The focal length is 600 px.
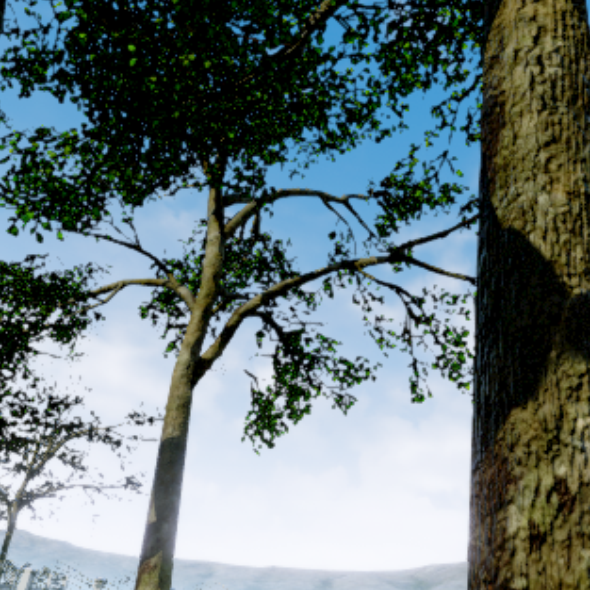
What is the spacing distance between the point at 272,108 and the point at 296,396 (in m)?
15.4

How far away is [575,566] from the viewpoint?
8.93 ft

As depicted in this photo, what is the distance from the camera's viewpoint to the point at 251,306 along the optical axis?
78.9ft

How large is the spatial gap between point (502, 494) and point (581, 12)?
10.9 ft

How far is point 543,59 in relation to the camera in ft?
12.6

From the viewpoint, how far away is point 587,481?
2850 mm

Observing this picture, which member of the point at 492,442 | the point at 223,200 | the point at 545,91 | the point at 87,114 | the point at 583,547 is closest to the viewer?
the point at 583,547

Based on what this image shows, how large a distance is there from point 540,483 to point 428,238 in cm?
2190

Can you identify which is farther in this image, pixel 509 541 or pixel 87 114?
pixel 87 114

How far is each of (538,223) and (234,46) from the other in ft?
24.7

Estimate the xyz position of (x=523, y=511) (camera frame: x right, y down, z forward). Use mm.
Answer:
(1110, 1035, 2897)

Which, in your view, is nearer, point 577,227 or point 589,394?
point 589,394

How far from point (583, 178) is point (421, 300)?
2247cm

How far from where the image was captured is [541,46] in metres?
3.89

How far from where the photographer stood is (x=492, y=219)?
12.2ft

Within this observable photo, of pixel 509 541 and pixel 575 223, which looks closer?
pixel 509 541

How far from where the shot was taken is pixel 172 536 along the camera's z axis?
20450mm

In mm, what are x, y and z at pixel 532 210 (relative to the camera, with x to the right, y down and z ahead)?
(1413, -510, 3459)

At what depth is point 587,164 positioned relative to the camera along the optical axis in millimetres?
3588

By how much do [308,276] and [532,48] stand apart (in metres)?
20.5

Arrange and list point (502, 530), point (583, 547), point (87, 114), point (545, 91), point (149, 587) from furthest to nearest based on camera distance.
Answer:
point (149, 587), point (87, 114), point (545, 91), point (502, 530), point (583, 547)

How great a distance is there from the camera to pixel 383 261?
24.3m

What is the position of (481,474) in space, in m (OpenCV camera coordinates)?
(1.01, 0.95, 3.23)
